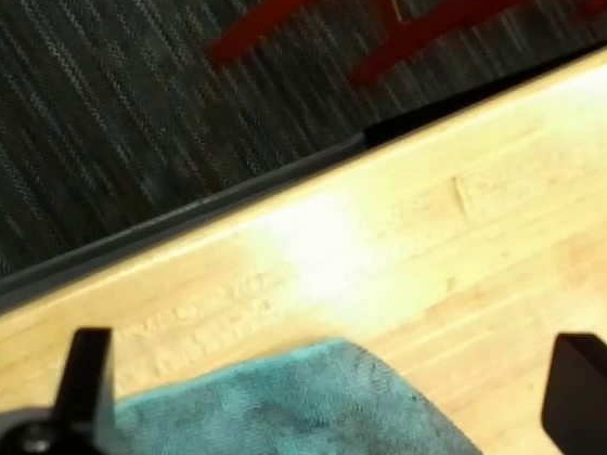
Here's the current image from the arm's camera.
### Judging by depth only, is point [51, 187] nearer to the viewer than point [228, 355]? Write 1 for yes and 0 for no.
0

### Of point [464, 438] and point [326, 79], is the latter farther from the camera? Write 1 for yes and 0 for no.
1

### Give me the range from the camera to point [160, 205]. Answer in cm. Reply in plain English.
Somewhere near 134.2 centimeters.

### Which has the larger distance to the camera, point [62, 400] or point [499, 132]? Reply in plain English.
The farther one is point [499, 132].

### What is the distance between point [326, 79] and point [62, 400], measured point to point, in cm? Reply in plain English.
139.5 centimeters

